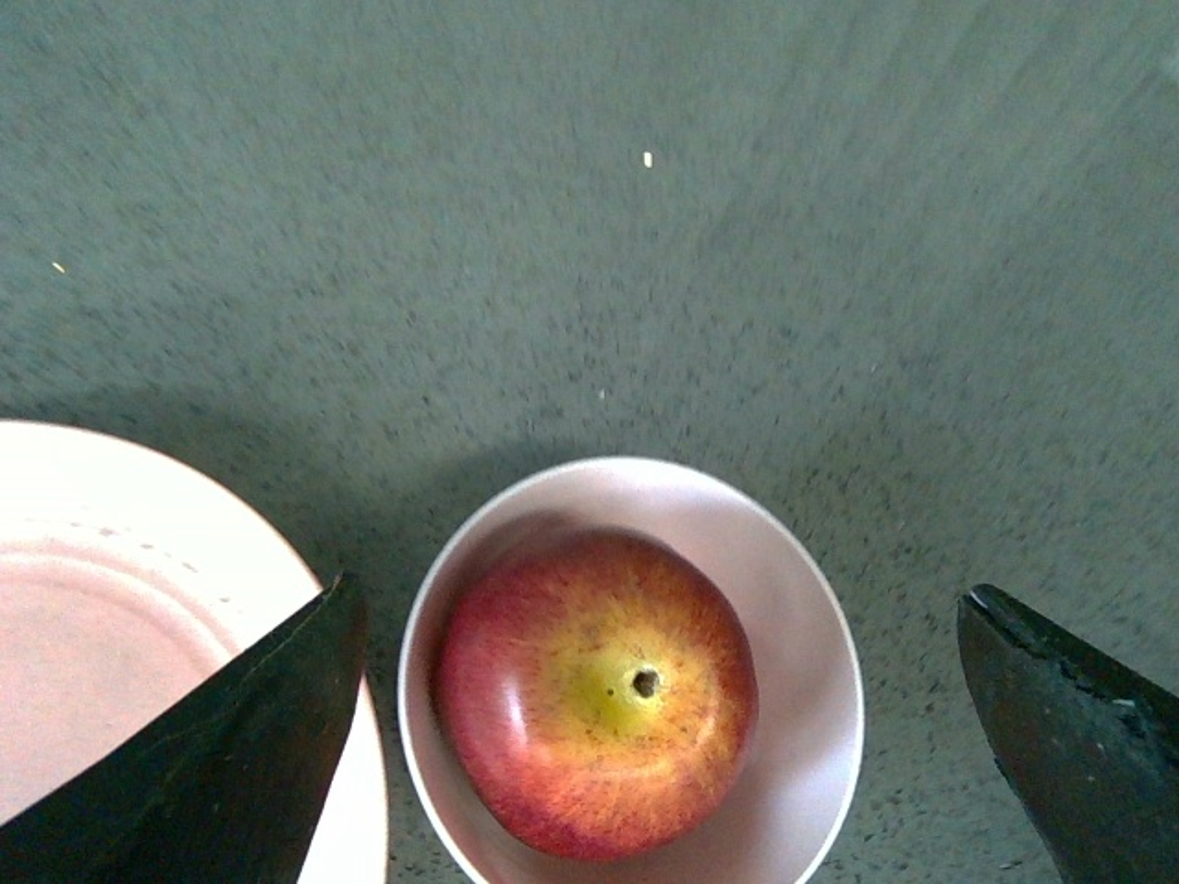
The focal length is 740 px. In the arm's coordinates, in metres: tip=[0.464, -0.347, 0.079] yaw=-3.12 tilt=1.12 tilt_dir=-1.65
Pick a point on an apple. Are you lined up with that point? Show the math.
Apple: pixel (595, 686)
Where the gripper would land, going straight down: (564, 715)
Offset right in the image ~ 0.006 m
Offset up in the image ~ 0.006 m
Image right, in the arm's axes = (cos(yaw), sin(yaw)) = (cos(-3.12), sin(-3.12)) = (-1.000, -0.022)
Image up, in the arm's axes = (-sin(yaw), cos(yaw)) = (0.022, -1.000)
Move = offset right * image right + offset up * image up = 0.006 * (-1.000, -0.022) + 0.006 * (0.022, -1.000) = (-0.006, -0.006) m
Target = tip + move = (0.464, -0.347) + (-0.006, -0.006) = (0.458, -0.353) m
Distance to move = sqrt((-0.006)**2 + (-0.006)**2) = 0.008 m
Lined up (within 0.02 m)? 0.008 < 0.02, so yes
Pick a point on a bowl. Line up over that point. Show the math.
Bowl: pixel (770, 829)
Where the gripper would land, going straight down: (564, 715)
Offset right in the image ~ 0.060 m
Offset up in the image ~ -0.015 m
Image right, in the arm's axes = (cos(yaw), sin(yaw)) = (cos(-3.12), sin(-3.12)) = (-1.000, -0.022)
Image up, in the arm's axes = (-sin(yaw), cos(yaw)) = (0.022, -1.000)
Move = offset right * image right + offset up * image up = 0.060 * (-1.000, -0.022) + (-0.015) * (0.022, -1.000) = (-0.060, 0.014) m
Target = tip + move = (0.464, -0.347) + (-0.060, 0.014) = (0.404, -0.333) m
Distance to move = sqrt((-0.060)**2 + 0.014**2) = 0.062 m
Lined up before moving (within 0.02 m)? 0.062 >= 0.02, so no
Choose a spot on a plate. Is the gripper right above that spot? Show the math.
Plate: pixel (140, 575)
Where the gripper would land, going straight down: (564, 715)
Offset right in the image ~ -0.112 m
Offset up in the image ~ 0.046 m
Image right, in the arm's axes = (cos(yaw), sin(yaw)) = (cos(-3.12), sin(-3.12)) = (-1.000, -0.022)
Image up, in the arm's axes = (-sin(yaw), cos(yaw)) = (0.022, -1.000)
Move = offset right * image right + offset up * image up = -0.112 * (-1.000, -0.022) + 0.046 * (0.022, -1.000) = (0.113, -0.044) m
Target = tip + move = (0.464, -0.347) + (0.113, -0.044) = (0.577, -0.391) m
Distance to move = sqrt(0.113**2 + (-0.044)**2) = 0.121 m
Lined up (within 0.02 m)? 0.121 >= 0.02, so no
